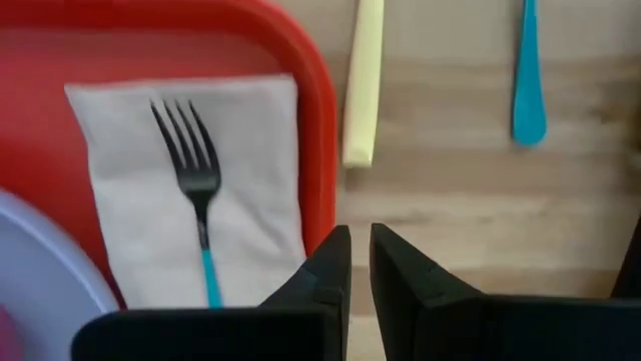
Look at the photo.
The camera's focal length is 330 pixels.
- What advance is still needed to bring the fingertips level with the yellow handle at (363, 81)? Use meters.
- About 0.09 m along the axis.
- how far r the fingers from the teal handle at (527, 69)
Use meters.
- Around 0.16 m to the teal handle at (527, 69).
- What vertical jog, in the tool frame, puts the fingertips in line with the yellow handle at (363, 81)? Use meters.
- Shift 0.04 m up.
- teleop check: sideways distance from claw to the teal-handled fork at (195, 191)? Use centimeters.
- Close to 9 cm left.
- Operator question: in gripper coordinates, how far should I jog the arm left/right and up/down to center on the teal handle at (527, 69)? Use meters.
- Shift 0.11 m right and 0.05 m up.
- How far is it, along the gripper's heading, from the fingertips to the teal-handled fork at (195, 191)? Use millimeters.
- 83 mm along the approach axis.
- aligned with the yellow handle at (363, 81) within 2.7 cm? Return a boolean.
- False
